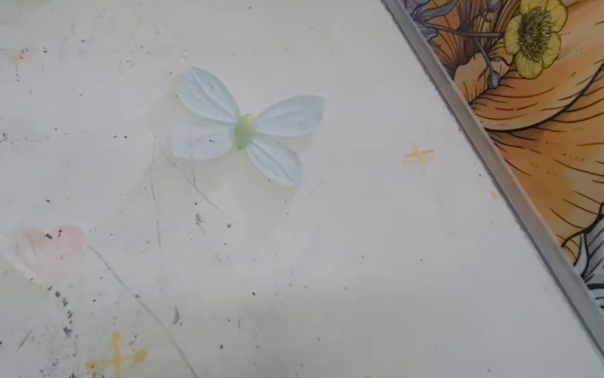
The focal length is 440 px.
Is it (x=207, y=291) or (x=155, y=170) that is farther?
(x=155, y=170)

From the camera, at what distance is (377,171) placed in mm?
290

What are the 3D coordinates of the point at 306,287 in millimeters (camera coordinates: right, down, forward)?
(1, 48, 229)

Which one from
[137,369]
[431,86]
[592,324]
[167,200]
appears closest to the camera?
[137,369]

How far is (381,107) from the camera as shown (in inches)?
12.93

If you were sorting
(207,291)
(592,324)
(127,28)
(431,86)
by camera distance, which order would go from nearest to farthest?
(207,291), (592,324), (127,28), (431,86)

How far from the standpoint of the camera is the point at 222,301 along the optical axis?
0.21 m

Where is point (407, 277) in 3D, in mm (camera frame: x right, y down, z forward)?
(56, 45, 249)

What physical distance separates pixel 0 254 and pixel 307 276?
0.15 m

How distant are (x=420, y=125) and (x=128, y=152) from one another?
202 mm

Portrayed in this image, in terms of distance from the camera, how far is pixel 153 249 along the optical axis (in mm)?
218

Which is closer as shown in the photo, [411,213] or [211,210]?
[211,210]

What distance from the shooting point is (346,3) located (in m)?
0.40

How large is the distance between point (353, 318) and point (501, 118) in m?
0.26

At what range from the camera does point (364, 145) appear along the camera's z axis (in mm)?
301

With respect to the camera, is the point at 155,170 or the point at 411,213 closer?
the point at 155,170

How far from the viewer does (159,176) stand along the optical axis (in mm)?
245

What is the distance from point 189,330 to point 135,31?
0.706ft

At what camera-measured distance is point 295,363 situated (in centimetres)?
20.5

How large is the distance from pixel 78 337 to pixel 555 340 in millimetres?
239

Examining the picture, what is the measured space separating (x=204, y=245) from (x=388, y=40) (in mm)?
244

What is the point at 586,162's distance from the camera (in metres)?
0.34

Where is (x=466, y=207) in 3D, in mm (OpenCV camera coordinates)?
(101, 11, 290)
